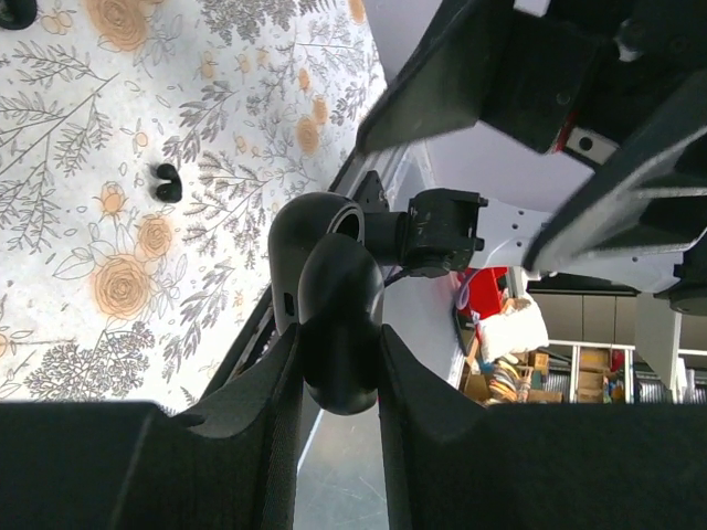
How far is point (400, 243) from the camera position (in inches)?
20.47

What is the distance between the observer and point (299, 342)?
0.131 m

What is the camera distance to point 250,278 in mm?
410

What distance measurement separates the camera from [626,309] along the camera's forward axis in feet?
13.260

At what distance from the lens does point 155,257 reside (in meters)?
0.321

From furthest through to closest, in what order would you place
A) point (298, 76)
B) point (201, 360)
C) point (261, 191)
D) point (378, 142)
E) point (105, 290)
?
point (298, 76) > point (261, 191) > point (201, 360) > point (105, 290) > point (378, 142)

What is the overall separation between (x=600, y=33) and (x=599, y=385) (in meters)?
4.299

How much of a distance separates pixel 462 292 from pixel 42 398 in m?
0.789

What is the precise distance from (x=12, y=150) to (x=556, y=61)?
0.264 m

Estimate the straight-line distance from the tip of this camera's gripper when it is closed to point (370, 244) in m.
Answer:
0.386

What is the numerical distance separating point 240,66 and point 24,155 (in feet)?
0.659

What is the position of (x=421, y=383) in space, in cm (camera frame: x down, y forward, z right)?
(2.3, 9.3, 1.3)

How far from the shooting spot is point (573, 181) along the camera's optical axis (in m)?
0.767

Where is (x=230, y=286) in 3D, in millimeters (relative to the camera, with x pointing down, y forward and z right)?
(18, 388, -101)

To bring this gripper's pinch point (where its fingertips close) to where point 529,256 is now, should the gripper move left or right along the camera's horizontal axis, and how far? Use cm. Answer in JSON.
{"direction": "right", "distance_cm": 5.5}

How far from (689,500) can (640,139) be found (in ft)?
0.431

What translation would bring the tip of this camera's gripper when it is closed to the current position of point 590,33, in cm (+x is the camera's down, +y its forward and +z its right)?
(-11.0, 3.5, 9.5)

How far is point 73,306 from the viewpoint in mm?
271

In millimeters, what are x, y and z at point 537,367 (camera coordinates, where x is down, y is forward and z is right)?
(859, 3978, 1544)

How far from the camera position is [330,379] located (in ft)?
0.422

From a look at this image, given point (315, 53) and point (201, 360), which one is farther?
point (315, 53)

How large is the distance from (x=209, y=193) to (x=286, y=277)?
0.251m

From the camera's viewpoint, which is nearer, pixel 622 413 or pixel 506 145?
pixel 622 413

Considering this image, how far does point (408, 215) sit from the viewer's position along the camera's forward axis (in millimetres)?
517

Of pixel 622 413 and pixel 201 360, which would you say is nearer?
pixel 622 413

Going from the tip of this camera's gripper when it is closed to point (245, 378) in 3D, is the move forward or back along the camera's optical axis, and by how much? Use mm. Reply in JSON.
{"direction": "back", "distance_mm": 52}

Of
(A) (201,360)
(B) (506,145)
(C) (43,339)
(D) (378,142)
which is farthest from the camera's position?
(B) (506,145)
